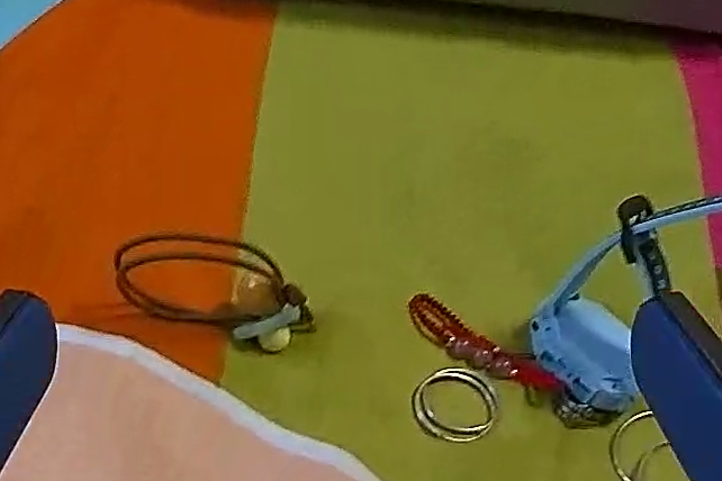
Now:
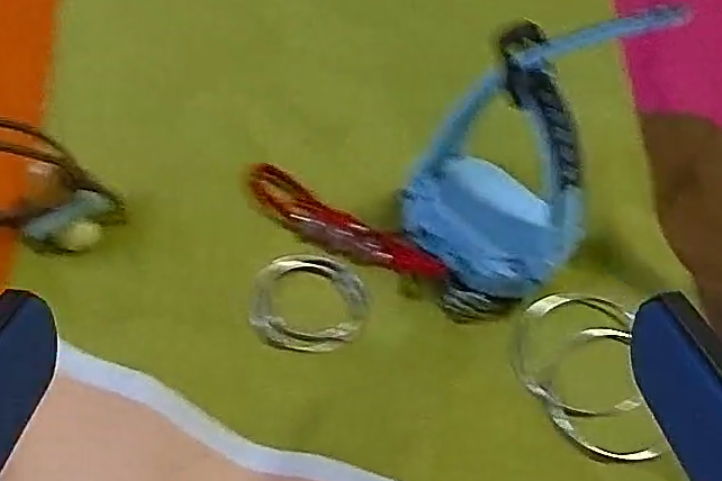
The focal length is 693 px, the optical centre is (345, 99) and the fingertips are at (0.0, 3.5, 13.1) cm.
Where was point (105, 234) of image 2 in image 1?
[294, 339]
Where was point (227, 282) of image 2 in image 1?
[396, 384]
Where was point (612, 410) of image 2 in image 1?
out of view
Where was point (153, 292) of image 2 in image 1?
[339, 388]
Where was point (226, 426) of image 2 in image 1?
out of view
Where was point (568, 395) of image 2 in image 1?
out of view
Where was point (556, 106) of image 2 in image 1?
[658, 262]
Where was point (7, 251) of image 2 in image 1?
[216, 346]
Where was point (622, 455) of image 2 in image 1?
out of view
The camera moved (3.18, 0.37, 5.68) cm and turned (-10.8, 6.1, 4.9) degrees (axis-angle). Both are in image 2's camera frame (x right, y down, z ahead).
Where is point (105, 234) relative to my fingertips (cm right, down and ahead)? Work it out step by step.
Match in image 1: (294, 339)
Lens distortion: too large to triangulate
Depth ≈ 19.1 cm
Right of the camera ≈ -7.0 cm
Down from the camera ≈ 3.9 cm
Offset = (right, down, depth) − fingertips = (-7.0, 3.9, 19.1) − (0.0, 3.5, 13.1) = (-7.0, 0.4, 6.0) cm
If I closed now, would that point be between the fingertips? no
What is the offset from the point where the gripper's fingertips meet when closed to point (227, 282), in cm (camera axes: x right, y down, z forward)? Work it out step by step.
Match in image 1: (396, 384)
Lens distortion: too large to triangulate
Depth ≈ 19.0 cm
Right of the camera ≈ -3.3 cm
Down from the camera ≈ 5.2 cm
Offset = (right, down, depth) − fingertips = (-3.3, 5.2, 19.0) − (0.0, 3.5, 13.1) = (-3.3, 1.7, 5.9) cm
If I closed now, would that point be between the fingertips? no
